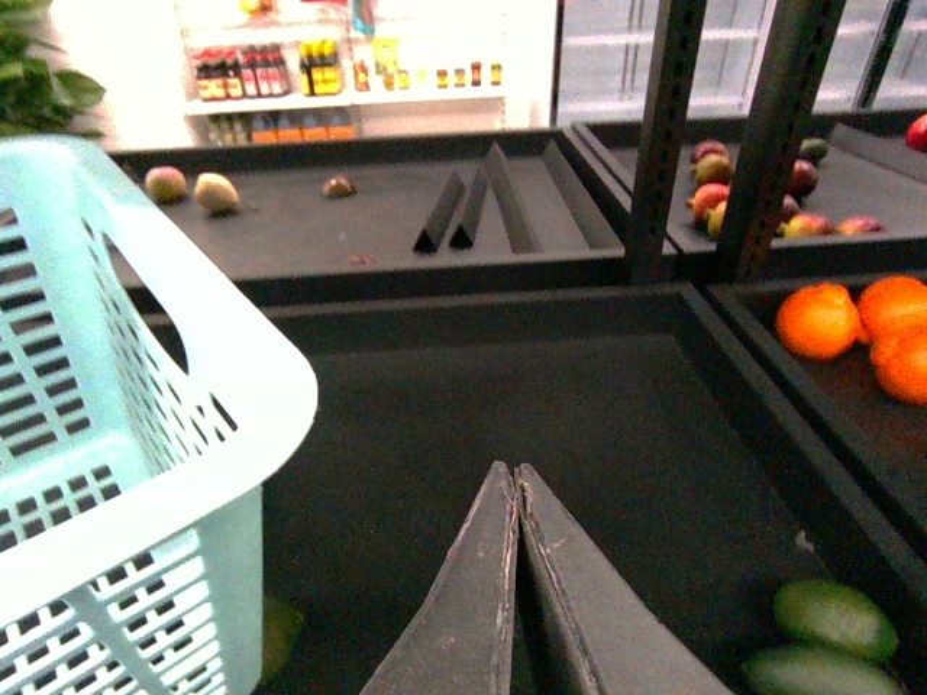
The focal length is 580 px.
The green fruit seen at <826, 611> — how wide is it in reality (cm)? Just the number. 4.9
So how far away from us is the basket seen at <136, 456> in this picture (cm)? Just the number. 38.4
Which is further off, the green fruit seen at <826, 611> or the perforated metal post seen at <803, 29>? perforated metal post
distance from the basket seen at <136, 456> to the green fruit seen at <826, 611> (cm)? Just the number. 52.0
